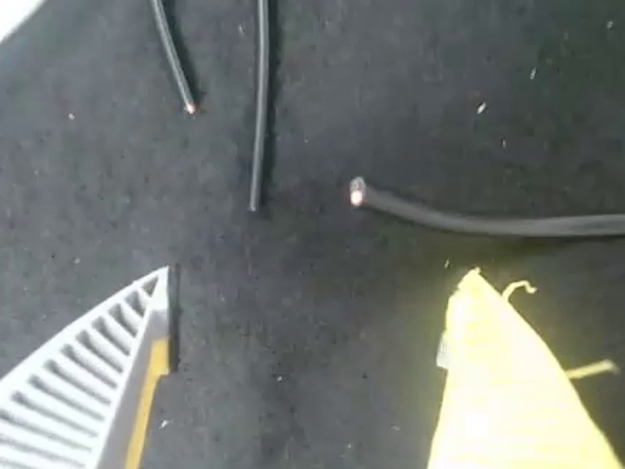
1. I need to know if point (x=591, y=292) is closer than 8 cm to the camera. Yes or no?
no
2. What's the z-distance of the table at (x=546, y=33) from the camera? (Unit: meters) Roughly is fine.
Roughly 0.15 m from the viewpoint.
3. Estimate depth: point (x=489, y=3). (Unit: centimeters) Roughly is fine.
Depth: 15 cm.
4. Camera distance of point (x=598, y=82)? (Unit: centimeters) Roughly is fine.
Its depth is about 15 cm.
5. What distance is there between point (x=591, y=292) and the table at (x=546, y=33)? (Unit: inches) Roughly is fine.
Estimated: 2 in.
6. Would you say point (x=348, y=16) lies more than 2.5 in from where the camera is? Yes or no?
yes
